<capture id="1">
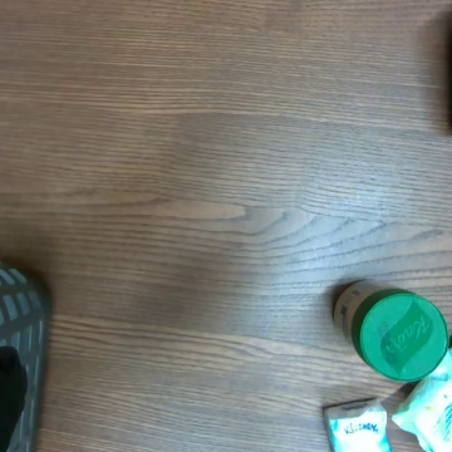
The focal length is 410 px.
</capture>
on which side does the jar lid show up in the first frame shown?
Right.
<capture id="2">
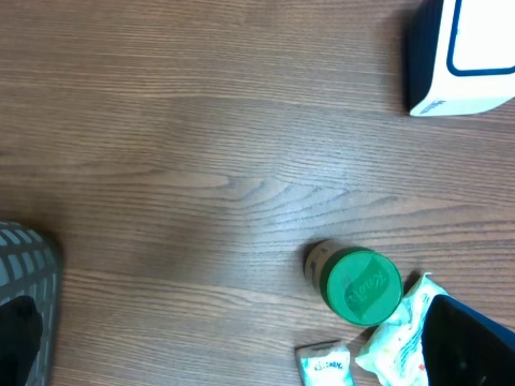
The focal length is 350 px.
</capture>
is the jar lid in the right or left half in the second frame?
Right.
